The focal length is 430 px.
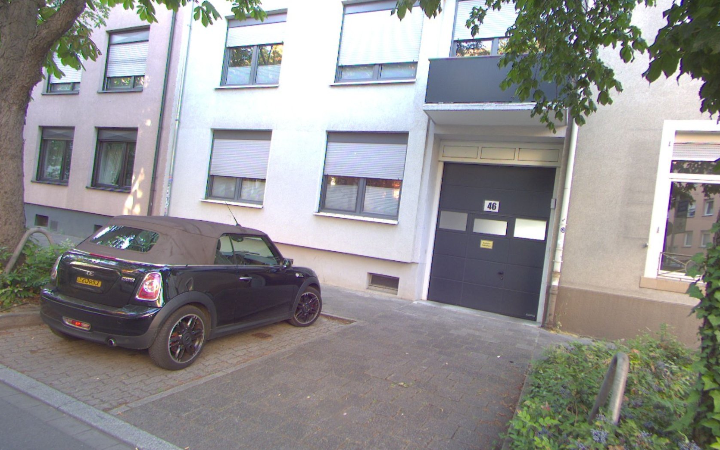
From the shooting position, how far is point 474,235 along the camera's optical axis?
914 cm

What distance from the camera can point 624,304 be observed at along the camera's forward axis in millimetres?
7214

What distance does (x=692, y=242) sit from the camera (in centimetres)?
709

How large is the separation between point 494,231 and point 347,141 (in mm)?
3884

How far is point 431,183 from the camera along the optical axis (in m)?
9.19

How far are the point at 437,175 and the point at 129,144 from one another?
32.6ft

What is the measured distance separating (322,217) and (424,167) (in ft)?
8.69

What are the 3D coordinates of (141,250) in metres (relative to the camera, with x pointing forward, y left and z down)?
(4.31, 2.18, 0.25)

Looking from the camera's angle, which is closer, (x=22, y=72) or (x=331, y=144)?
(x=22, y=72)

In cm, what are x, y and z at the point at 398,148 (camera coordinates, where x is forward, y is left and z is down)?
(945, -87, -163)

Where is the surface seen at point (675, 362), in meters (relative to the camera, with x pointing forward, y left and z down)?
(4.86, -3.74, 1.56)

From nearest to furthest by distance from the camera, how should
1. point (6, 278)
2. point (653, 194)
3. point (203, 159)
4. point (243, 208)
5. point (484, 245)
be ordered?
point (6, 278) → point (653, 194) → point (484, 245) → point (243, 208) → point (203, 159)

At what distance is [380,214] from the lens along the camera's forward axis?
957cm

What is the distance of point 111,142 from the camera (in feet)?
46.6

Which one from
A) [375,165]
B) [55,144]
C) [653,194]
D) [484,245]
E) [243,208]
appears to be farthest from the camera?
[55,144]

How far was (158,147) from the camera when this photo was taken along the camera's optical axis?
12635 mm

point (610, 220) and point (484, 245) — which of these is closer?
point (610, 220)

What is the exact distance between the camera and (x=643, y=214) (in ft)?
23.8

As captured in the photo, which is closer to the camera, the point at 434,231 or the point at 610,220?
the point at 610,220

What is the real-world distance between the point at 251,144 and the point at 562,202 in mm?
7673

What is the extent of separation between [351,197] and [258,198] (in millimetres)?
2731

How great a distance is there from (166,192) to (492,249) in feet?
30.3

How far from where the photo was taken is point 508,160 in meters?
8.79
